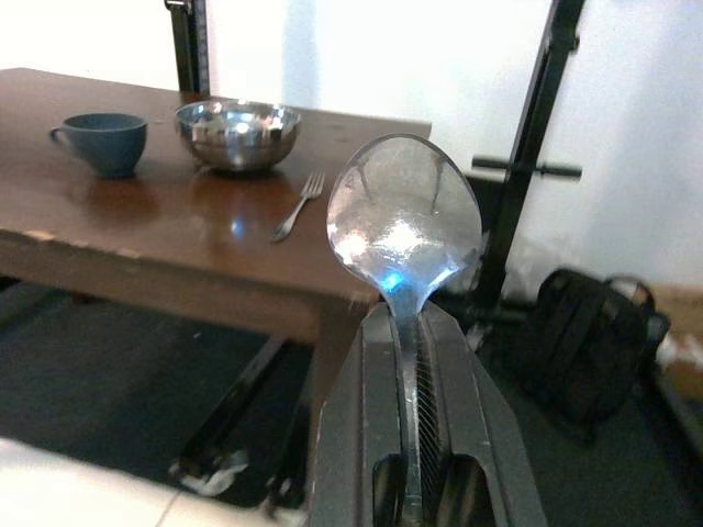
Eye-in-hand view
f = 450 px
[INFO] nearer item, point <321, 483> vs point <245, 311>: point <321, 483>
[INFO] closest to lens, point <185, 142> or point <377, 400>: point <377, 400>
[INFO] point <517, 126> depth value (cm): 112.3
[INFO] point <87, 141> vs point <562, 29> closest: point <87, 141>
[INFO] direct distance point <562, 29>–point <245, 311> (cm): 88.9
